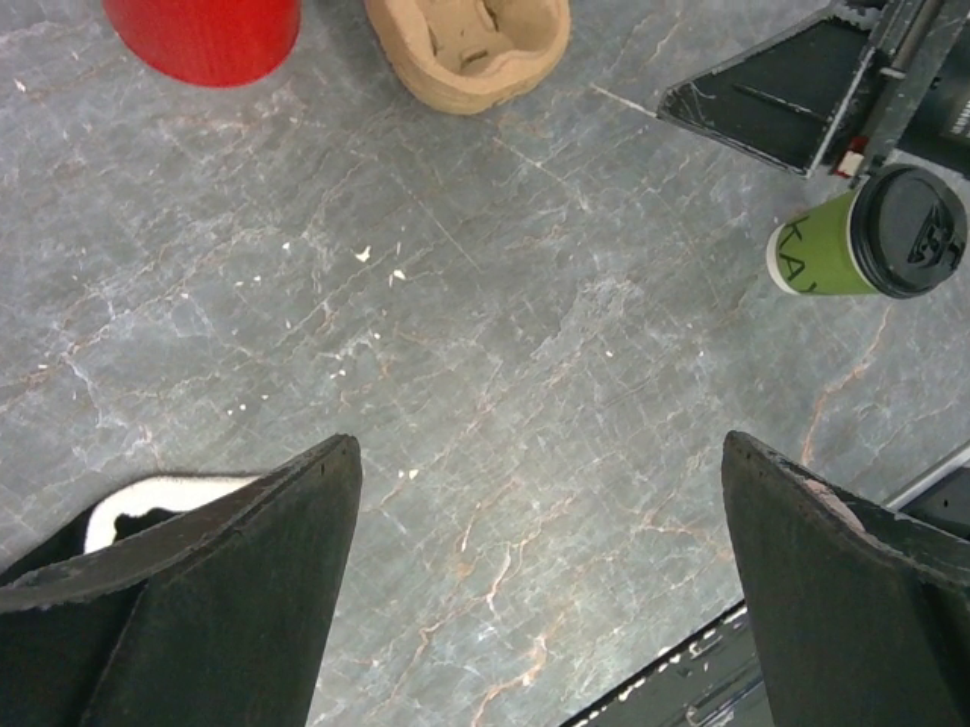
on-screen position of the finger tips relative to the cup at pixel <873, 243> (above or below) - Below.
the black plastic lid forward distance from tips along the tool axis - 26.2 centimetres.
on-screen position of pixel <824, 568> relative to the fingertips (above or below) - Below.
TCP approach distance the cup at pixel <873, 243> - 25.0 centimetres.
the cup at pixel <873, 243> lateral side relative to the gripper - Right.
